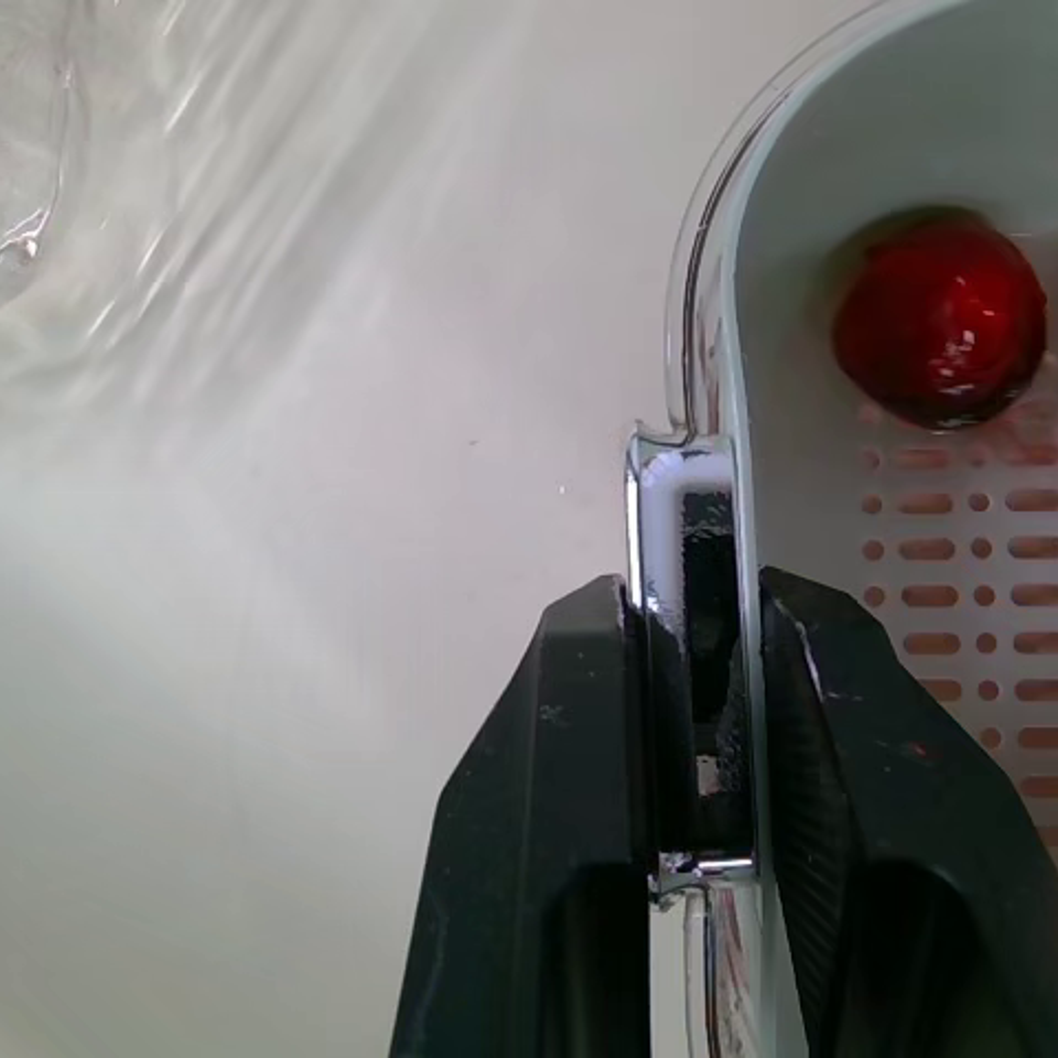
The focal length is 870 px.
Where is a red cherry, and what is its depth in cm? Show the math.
Location: (940, 329)
Edges: (902, 415), (990, 230)
Size in pixels = sqrt((990 - 902)^2 + (415 - 230)^2) = 205 px
Real size: about 2.9 cm
Distance from the camera = focal length * real size / size in pixels = 870 * 2.9 / 205 = 12.3 cm
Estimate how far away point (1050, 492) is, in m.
0.143
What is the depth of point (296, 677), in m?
0.179
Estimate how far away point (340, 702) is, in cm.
17.7
